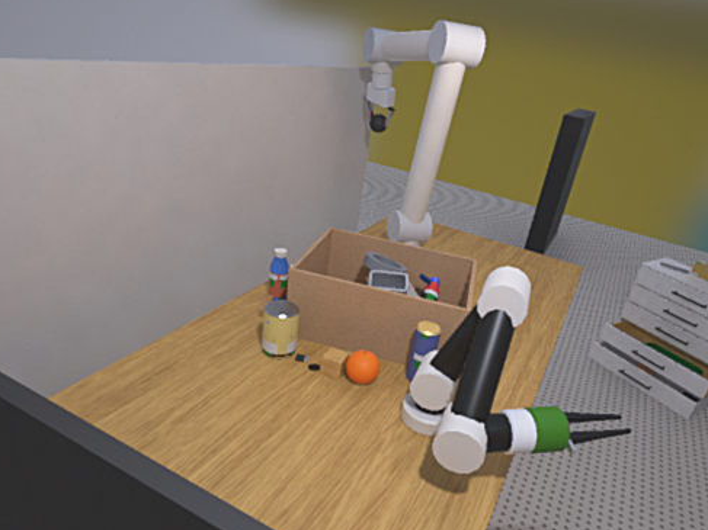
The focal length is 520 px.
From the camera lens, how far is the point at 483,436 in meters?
0.76

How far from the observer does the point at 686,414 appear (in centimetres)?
230.6

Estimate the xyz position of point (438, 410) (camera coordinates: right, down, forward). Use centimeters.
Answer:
(15.9, 27.4, 95.5)

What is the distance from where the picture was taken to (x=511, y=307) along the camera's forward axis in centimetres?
81.2

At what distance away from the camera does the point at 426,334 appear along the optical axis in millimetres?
1039

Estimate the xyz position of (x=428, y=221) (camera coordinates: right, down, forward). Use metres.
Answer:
(0.236, -0.137, 1.646)

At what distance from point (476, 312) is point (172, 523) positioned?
59.7 centimetres

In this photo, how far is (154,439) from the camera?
2.867ft

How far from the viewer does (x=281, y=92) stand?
1550mm

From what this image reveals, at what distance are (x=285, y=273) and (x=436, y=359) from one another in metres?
0.53

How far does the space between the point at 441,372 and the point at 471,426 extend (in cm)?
16.5

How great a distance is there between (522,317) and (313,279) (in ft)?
1.59

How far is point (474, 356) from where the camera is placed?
81.0cm

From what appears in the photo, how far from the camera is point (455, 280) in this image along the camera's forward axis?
1362 mm

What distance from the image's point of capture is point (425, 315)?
109.8cm

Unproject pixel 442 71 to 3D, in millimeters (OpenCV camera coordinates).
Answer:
(237, -511, 1398)
